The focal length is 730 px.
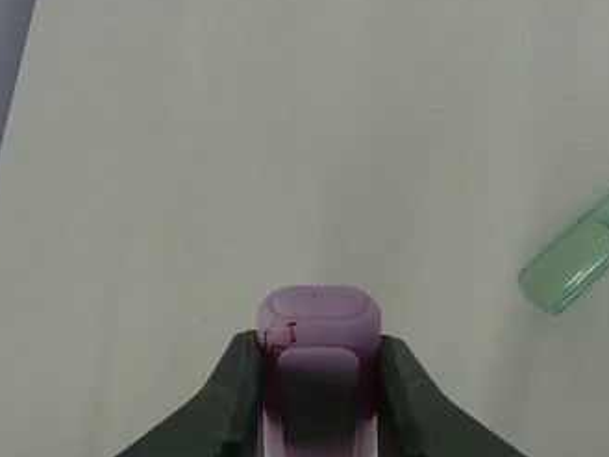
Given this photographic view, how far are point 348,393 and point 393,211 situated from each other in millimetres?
283

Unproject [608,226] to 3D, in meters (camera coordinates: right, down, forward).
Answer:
(0.139, -0.001, 0.327)

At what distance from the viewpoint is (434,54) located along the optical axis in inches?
16.43

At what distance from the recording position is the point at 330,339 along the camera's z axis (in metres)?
0.132

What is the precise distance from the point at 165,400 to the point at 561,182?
0.289m

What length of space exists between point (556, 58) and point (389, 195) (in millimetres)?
114

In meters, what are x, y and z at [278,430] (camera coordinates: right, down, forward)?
(-0.005, 0.039, 0.139)

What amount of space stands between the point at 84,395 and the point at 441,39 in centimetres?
35.3

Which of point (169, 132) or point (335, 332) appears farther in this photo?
point (169, 132)

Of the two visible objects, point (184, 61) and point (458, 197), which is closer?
point (458, 197)

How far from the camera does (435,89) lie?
0.411 metres

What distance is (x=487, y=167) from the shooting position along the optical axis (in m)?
0.381

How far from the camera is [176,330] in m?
0.491

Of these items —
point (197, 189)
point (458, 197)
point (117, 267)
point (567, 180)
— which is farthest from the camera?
point (117, 267)

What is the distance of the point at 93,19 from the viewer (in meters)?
0.636

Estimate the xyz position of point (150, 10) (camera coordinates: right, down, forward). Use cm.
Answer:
(-12.2, -17.3, 58.9)

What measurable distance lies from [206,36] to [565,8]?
26.6cm

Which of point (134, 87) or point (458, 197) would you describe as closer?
point (458, 197)

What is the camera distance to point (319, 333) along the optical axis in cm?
13.2

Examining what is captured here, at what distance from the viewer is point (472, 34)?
405 millimetres

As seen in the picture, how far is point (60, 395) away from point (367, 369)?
47.0 cm

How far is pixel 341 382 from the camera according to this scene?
131mm

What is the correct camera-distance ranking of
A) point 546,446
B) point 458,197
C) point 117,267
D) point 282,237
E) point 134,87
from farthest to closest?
1. point 134,87
2. point 117,267
3. point 282,237
4. point 458,197
5. point 546,446
